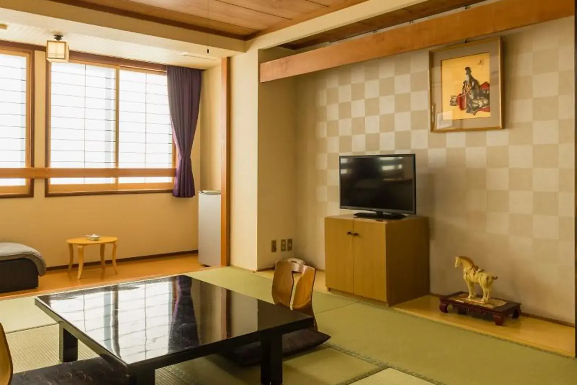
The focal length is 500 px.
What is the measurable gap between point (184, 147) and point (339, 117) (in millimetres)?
2387

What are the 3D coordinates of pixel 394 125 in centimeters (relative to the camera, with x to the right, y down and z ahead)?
(104, -67, 496)

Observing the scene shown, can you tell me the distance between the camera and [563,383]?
2.75 metres

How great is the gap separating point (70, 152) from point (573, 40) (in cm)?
531

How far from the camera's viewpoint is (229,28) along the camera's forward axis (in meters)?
5.32

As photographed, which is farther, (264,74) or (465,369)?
(264,74)

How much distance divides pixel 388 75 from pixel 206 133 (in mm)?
3115

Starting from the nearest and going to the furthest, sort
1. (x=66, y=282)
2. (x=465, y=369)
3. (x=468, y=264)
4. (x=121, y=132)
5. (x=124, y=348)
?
(x=124, y=348)
(x=465, y=369)
(x=468, y=264)
(x=66, y=282)
(x=121, y=132)

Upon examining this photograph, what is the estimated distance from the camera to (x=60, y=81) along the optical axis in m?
5.90

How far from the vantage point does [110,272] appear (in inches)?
226

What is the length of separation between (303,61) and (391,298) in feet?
8.01

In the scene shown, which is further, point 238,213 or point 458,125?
point 238,213

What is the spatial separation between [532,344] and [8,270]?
14.6ft

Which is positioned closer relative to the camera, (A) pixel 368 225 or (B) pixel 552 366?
(B) pixel 552 366

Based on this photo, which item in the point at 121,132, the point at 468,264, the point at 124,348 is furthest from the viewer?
the point at 121,132

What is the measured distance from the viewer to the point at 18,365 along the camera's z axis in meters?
2.92

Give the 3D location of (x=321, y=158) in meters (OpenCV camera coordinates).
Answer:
(0.37, -0.40, 5.77)

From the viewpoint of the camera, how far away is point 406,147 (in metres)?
4.85

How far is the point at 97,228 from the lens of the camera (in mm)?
6190

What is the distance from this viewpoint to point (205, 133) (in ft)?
23.6

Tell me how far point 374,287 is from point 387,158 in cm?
116

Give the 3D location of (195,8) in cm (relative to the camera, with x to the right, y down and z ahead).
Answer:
(-86, -169, 452)

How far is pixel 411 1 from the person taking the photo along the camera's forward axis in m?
3.95
